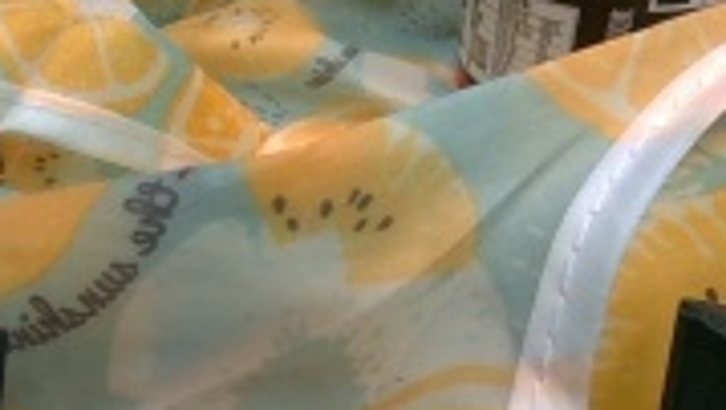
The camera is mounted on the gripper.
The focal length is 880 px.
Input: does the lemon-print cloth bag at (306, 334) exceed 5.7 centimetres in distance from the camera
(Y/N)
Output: Y.
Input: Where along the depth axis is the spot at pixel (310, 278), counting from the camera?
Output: About 9.8 centimetres.
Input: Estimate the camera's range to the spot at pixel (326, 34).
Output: Roughly 22.0 centimetres from the viewpoint.
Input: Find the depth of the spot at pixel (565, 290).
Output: I'd estimate 9.8 centimetres.
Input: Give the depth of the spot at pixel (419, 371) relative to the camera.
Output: Its depth is about 9.9 centimetres.
